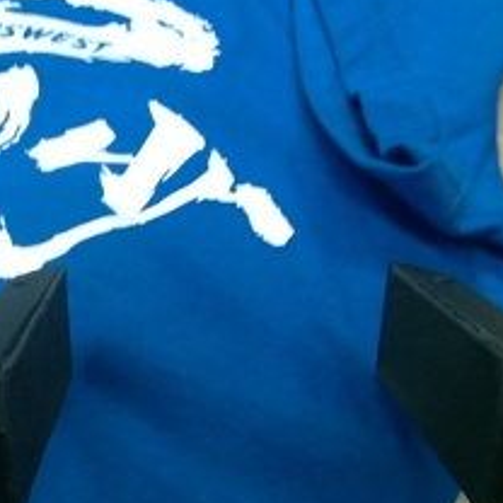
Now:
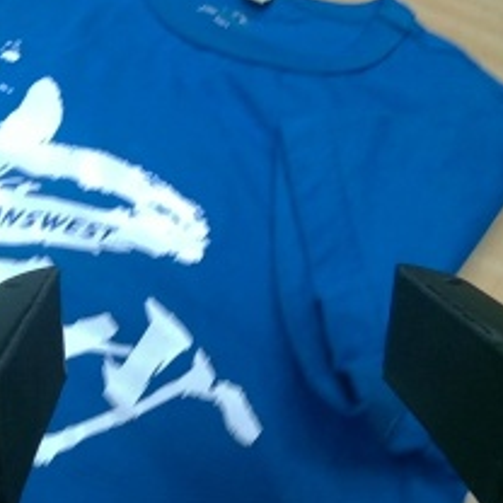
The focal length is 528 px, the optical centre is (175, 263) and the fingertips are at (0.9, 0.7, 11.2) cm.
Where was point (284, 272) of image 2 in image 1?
[310, 70]
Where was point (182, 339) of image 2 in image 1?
[193, 143]
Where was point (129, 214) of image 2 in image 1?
[125, 28]
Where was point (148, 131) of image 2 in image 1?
out of view
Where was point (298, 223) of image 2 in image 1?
[323, 27]
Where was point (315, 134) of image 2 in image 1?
out of view
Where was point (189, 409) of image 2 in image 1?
[206, 213]
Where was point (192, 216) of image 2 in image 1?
[199, 29]
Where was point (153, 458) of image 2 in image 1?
[165, 264]
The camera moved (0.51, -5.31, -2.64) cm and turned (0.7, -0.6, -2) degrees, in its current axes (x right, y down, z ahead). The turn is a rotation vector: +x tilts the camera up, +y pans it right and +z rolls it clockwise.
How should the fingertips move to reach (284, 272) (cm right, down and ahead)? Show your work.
In image 1: (310, 70)
Lens distortion: small
Without the rotation = (310, 70) rotated by (-0.7, 0.6, 2) degrees = (322, 82)
Parallax in y = 82 - 272 = -190 px
Pixels from centre = 82 - 263 = -181 px
Depth = (focal length × move down - pixels from centre × move ahead) / parallax = (528 × (-5.31) - (-181) × (-2.64)) / (-190) = (-2803.68 - 477.84) / (-190) = -3281.52 / (-190) = 17.3 cm
Right of the camera = (x - centre x) × depth / focal length = (284 - 175) × 17.3 / 528 = 3.6 cm
Down from the camera = (y - centre y) × depth / focal length = (272 - 263) × 17.3 / 528 = 0.3 cm
From the fingertips = (right, down, depth) - fingertips = (3.6, 0.3, 17.3) - (0.9, 0.7, 11.2) = (2.7, -0.4, 6.1) cm
Between the fingers? no
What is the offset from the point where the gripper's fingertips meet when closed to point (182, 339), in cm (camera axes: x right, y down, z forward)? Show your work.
In image 1: (193, 143)
Lens distortion: small
Without the rotation = (193, 143) rotated by (-0.7, 0.6, 2) degrees = (203, 151)
Parallax in y = 151 - 339 = -188 px
Pixels from centre = 151 - 263 = -112 px
Depth = (focal length × move down - pixels from centre × move ahead) / parallax = (528 × (-5.31) - (-112) × (-2.64)) / (-188) = (-2803.68 - 295.68) / (-188) = -3099.36 / (-188) = 16.5 cm
Right of the camera = (x - centre x) × depth / focal length = (182 - 175) × 16.5 / 528 = 0.2 cm
Down from the camera = (y - centre y) × depth / focal length = (339 - 263) × 16.5 / 528 = 2.4 cm
From the fingertips = (right, down, depth) - fingertips = (0.2, 2.4, 16.5) - (0.9, 0.7, 11.2) = (-0.7, 1.7, 5.3) cm
Between the fingers? no
